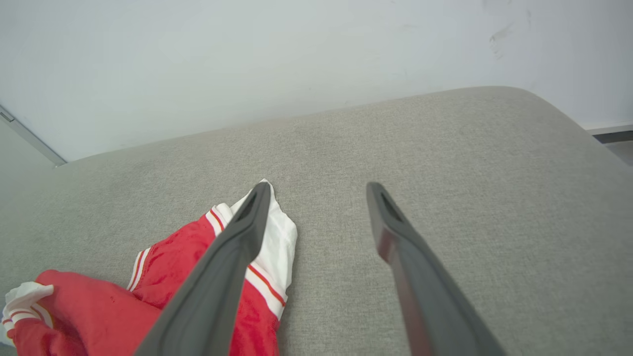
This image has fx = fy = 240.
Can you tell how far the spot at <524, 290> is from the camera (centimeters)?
Somewhere near 18.6 cm.
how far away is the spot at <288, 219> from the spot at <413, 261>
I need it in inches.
Roughly 8.0 in in a straight line.
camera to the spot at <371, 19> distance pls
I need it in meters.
That's 0.505 m.
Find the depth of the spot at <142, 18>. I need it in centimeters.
Looks like 52.1 cm.
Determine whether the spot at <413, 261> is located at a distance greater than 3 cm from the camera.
Yep
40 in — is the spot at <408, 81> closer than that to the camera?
Yep
